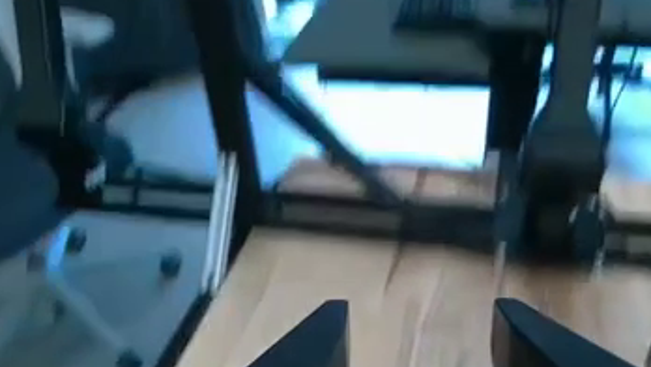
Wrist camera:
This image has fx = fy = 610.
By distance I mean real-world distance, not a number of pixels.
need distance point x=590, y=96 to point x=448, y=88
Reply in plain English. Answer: The direct distance between point x=590, y=96 and point x=448, y=88 works out to 45.8 centimetres.
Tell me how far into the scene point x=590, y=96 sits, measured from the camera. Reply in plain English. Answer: Point x=590, y=96 sits 56.9 centimetres from the camera.
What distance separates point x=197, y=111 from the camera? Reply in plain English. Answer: Point x=197, y=111 sits 300.6 centimetres from the camera.
